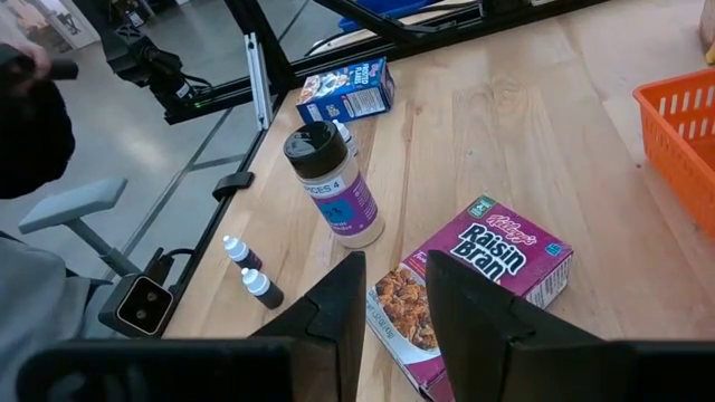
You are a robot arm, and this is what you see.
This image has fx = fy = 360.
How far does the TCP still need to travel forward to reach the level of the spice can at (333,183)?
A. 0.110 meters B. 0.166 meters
B.

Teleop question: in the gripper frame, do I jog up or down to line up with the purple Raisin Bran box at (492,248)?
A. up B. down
B.

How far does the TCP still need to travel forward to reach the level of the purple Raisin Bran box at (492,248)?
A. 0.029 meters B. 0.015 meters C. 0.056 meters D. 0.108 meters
D.

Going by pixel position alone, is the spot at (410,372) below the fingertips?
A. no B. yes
B.

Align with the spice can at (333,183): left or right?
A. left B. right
A.

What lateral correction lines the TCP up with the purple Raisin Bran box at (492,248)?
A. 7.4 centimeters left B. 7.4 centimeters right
B.

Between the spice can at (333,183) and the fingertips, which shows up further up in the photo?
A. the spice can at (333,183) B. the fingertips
A.

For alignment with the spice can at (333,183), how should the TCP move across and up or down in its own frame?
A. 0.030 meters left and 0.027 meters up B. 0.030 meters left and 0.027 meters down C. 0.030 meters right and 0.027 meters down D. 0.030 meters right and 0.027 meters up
B.

